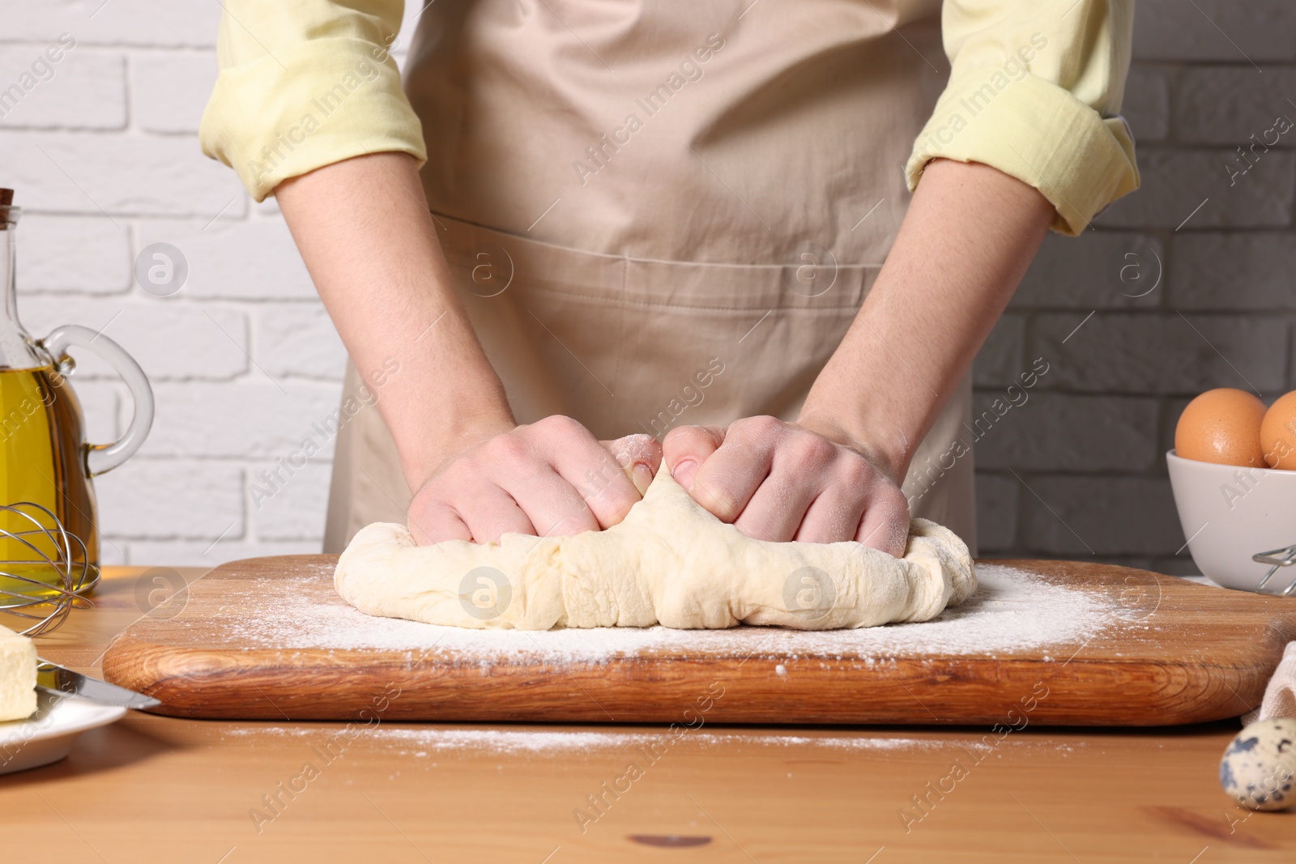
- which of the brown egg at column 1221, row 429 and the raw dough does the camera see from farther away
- The brown egg sits farther back.
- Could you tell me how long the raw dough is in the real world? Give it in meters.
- Probably 0.280 m.
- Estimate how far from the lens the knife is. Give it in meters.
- That's 0.611 m.
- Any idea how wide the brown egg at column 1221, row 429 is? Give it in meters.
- The brown egg at column 1221, row 429: about 0.046 m.
